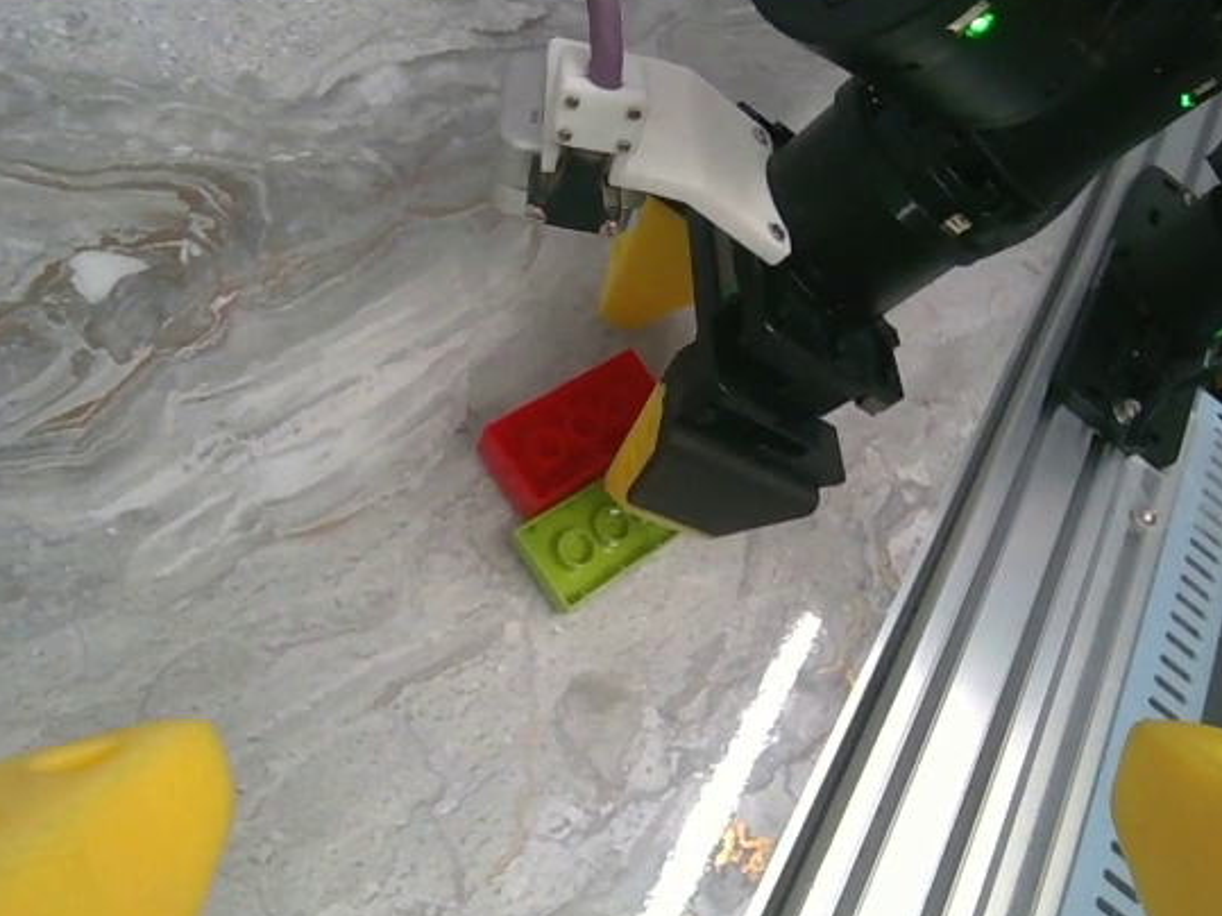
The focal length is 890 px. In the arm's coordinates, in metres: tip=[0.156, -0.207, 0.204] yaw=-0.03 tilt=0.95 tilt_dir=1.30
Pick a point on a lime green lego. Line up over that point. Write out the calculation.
Lime green lego: at (583, 540)
Where the gripper would land: (457, 843)
Error right in the image ≈ 0.030 m
Error up in the image ≈ 0.093 m
Image right, in the arm's axes = (cos(yaw), sin(yaw)) = (cos(-0.03), sin(-0.03)) = (1.000, -0.030)
Image up, in the arm's axes = (-sin(yaw), cos(yaw)) = (0.030, 1.000)
Move = error right × image right + error up × image up = 0.030 × (1.000, -0.030) + 0.093 × (0.030, 1.000) = (0.033, 0.092) m
Goal = tip + move = (0.156, -0.207) + (0.033, 0.092) = (0.189, -0.115) m
Length of the move = √(0.033² + 0.092²) = 0.098 m
Lined up already (within 0.02 m)? 0.098 ≥ 0.02, so no
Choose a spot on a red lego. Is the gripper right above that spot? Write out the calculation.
Red lego: at (552, 447)
Where the gripper would land: (457, 843)
Error right in the image ≈ 0.016 m
Error up in the image ≈ 0.121 m
Image right, in the arm's axes = (cos(yaw), sin(yaw)) = (cos(-0.03), sin(-0.03)) = (1.000, -0.030)
Image up, in the arm's axes = (-sin(yaw), cos(yaw)) = (0.030, 1.000)
Move = error right × image right + error up × image up = 0.016 × (1.000, -0.030) + 0.121 × (0.030, 1.000) = (0.020, 0.121) m
Goal = tip + move = (0.156, -0.207) + (0.020, 0.121) = (0.176, -0.086) m
Length of the move = √(0.020² + 0.121²) = 0.123 m
Lined up (within 0.02 m)? 0.123 ≥ 0.02, so no
